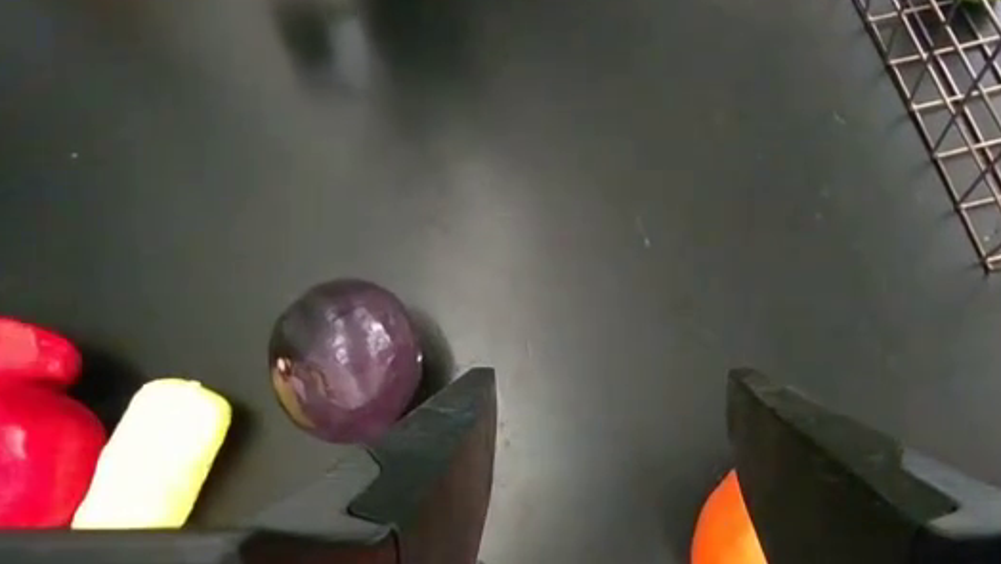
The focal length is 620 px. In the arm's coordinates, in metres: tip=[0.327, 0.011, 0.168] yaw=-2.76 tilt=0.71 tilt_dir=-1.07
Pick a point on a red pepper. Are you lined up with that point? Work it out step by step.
Red pepper: at (29, 433)
Spot straight below the gripper: (633, 472)
Gap right in the image ~ -0.234 m
Gap up in the image ~ 0.012 m
Image right, in the arm's axes = (cos(yaw), sin(yaw)) = (cos(-2.76), sin(-2.76)) = (-0.928, -0.372)
Image up, in the arm's axes = (-sin(yaw), cos(yaw)) = (0.372, -0.928)
Move = gap right * image right + gap up * image up = -0.234 * (-0.928, -0.372) + 0.012 * (0.372, -0.928) = (0.222, 0.076) m
Target = tip + move = (0.327, 0.011) + (0.222, 0.076) = (0.549, 0.087) m
Distance to move = sqrt(0.222**2 + 0.076**2) = 0.235 m
Lined up (within 0.02 m)? 0.235 >= 0.02, so no
